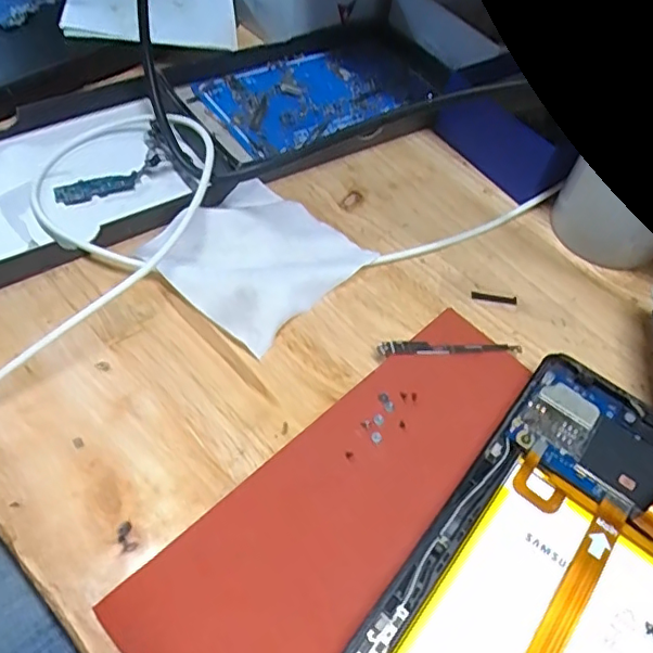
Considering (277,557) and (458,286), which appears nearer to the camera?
(277,557)

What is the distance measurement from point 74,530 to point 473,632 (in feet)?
0.48

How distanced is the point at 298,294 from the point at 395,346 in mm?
53

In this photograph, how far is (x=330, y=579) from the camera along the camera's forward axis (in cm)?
21.5

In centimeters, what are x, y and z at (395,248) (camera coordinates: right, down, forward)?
(3.7, -4.1, 32.8)

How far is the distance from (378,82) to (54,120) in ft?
0.65

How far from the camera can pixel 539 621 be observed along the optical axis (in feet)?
0.70

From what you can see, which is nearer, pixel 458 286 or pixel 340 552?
pixel 340 552

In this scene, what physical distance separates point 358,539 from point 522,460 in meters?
0.07

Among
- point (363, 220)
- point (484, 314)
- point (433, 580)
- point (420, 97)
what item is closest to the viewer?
point (433, 580)

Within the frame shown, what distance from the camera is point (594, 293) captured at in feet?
1.06

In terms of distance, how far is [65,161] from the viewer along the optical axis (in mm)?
335

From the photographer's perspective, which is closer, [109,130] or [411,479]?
[411,479]

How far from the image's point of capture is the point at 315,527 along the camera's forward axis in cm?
22.4

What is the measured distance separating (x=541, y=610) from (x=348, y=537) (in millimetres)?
71

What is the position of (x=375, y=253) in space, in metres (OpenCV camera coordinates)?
(0.025, -0.037, 0.315)

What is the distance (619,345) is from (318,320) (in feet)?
0.49

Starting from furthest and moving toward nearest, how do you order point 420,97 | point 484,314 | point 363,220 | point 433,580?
point 420,97 → point 363,220 → point 484,314 → point 433,580

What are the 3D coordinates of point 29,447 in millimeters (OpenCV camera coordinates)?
(-118, 48, 245)

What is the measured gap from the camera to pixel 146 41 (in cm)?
34.0

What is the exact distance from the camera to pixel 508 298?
314mm

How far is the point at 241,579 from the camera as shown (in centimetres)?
21.1

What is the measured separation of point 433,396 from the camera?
0.26 m
